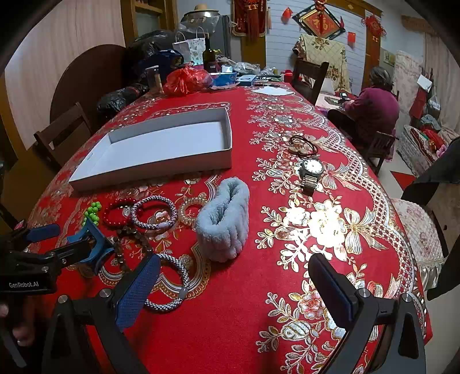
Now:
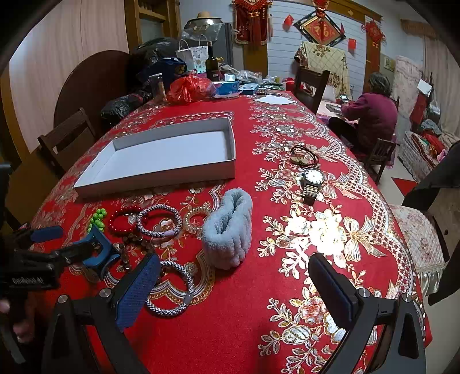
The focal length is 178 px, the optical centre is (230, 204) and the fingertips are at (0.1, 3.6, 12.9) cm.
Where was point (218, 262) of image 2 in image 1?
[213, 255]
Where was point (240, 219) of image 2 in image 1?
[236, 209]
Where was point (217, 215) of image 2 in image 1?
[212, 205]
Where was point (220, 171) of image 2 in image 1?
[216, 161]
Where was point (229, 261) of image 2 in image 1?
[225, 253]
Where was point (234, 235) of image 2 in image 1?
[230, 225]
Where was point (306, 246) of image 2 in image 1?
[306, 238]
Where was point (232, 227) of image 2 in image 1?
[228, 218]
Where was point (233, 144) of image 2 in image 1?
[230, 134]
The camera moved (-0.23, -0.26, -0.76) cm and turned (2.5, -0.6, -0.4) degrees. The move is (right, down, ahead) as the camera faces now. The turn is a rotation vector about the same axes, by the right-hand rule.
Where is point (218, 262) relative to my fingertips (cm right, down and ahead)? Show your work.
In image 1: (213, 255)
Lens distortion: small
Corrected for the turn = (213, 255) rotated by (-2.5, 0.6, 0.4) degrees = (214, 263)
Disparity in x = 214 - 218 = -4 px, too small to triangulate
Estimated depth ≈ 15.9 cm
Right of the camera ≈ -1.1 cm
Down from the camera ≈ 5.5 cm
From the fingertips = (right, down, depth) - fingertips = (-1.1, 5.5, 15.9) - (0.1, 3.6, 12.9) = (-1.2, 1.9, 3.0) cm
If I closed now, would that point be between the fingertips? no
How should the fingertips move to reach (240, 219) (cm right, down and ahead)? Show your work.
In image 1: (236, 209)
Lens distortion: small
Corrected for the turn = (236, 209) rotated by (-2.5, 0.6, 0.4) degrees = (238, 217)
Disparity in x = 238 - 240 = -2 px, too small to triangulate
Estimated depth ≈ 16.3 cm
Right of the camera = (x - centre x) × depth / focal length = (240 - 230) × 16.3 / 178 = 0.9 cm
Down from the camera = (y - centre y) × depth / focal length = (219 - 204) × 16.3 / 178 = 1.4 cm
From the fingertips = (right, down, depth) - fingertips = (0.9, 1.4, 16.3) - (0.1, 3.6, 12.9) = (0.8, -2.2, 3.4) cm
If I closed now, would that point be between the fingertips? no
